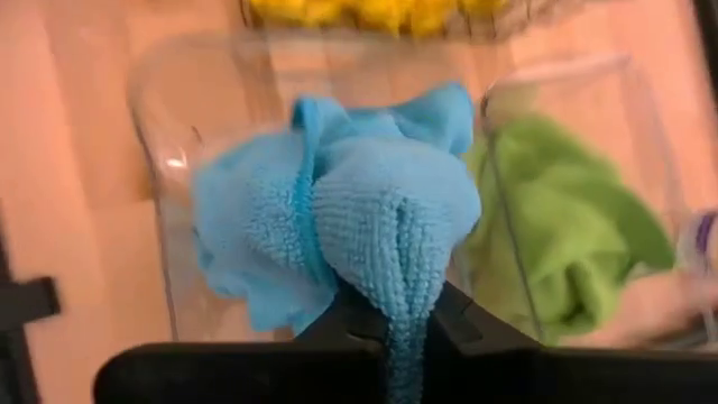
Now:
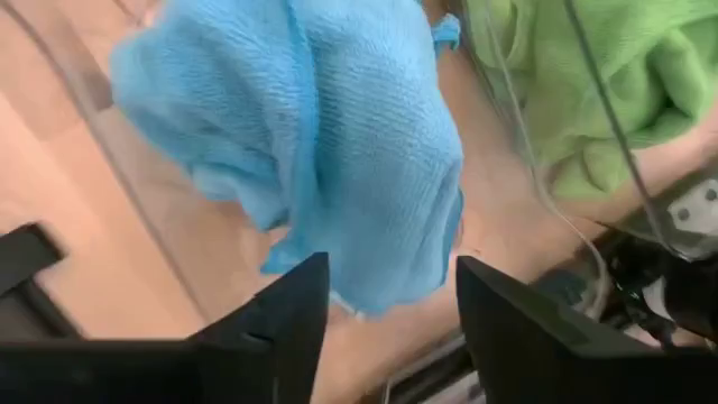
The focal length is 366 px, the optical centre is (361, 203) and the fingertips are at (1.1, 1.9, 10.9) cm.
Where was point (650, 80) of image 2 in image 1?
[568, 288]
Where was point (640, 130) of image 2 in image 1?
[561, 322]
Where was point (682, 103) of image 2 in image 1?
[590, 311]
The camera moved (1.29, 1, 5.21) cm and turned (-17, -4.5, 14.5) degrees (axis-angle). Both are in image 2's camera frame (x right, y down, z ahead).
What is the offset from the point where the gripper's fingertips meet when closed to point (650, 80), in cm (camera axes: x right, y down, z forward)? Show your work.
Same point in image 1: (568, 288)
Lens distortion: small
Without the rotation = (568, 288) rotated by (17, 4.5, -14.5) degrees = (609, 120)
Disparity in x = 609 − 650 = -41 px
Pixels from centre = 609 − 361 = 248 px
Depth = (focal length × move right − pixels from centre × move ahead) / disparity = (366 × 1.29 − 248 × 5.21) / (-41) = (472.14 − 1292.08) / (-41) = -819.94 / (-41) = 20.0 cm
Right of the camera ≈ 16.0 cm
Down from the camera ≈ -6.8 cm
From the fingertips = (right, down, depth) − fingertips = (16.0, -6.8, 20.0) − (1.1, 1.9, 10.9) = (14.9, -8.7, 9.1) cm
Is that point where the fingertips would close? no
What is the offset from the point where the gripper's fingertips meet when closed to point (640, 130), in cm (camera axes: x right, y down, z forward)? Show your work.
Same point in image 1: (561, 322)
Lens distortion: small
Without the rotation = (561, 322) rotated by (17, 4.5, -14.5) degrees = (604, 156)
Disparity in x = 604 − 640 = -36 px
Pixels from centre = 604 − 361 = 243 px
Depth = (focal length × move right − pixels from centre × move ahead) / disparity = (366 × 1.29 − 243 × 5.21) / (-36) = (472.14 − 1266.03) / (-36) = -793.89 / (-36) = 22.1 cm
Right of the camera ≈ 17.1 cm
Down from the camera ≈ -4.5 cm
From the fingertips = (right, down, depth) − fingertips = (17.1, -4.5, 22.1) − (1.1, 1.9, 10.9) = (16.0, -6.4, 11.2) cm
Is that point where the fingertips would close? no
